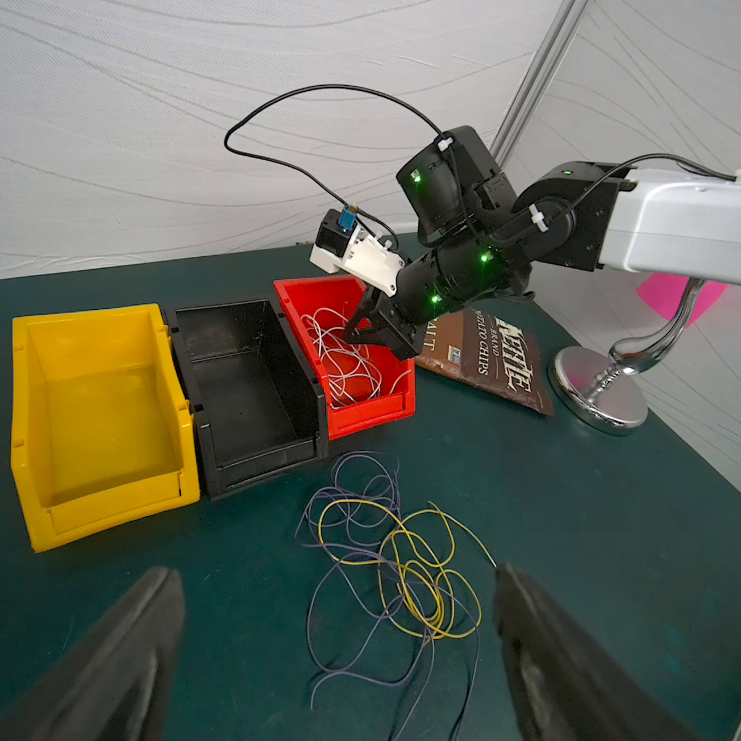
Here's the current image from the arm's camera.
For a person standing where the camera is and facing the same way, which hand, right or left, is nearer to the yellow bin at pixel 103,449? Left
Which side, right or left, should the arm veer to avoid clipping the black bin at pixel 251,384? Right
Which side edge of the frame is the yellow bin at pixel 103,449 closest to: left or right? Left
